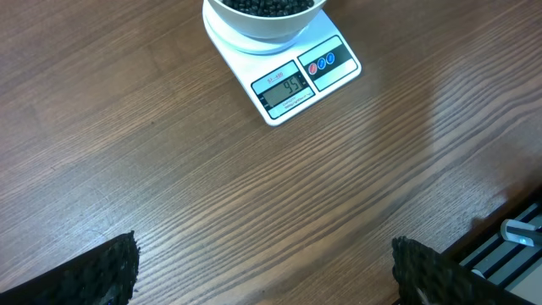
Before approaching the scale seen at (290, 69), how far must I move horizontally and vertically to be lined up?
Right by 2.4 centimetres / up by 1.4 centimetres.
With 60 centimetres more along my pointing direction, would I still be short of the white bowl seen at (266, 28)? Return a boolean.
False
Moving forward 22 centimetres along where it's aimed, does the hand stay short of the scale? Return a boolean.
True
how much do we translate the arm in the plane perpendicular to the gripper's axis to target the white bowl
Left by 0.6 centimetres / up by 6.3 centimetres.
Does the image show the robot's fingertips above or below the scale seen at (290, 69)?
Below.
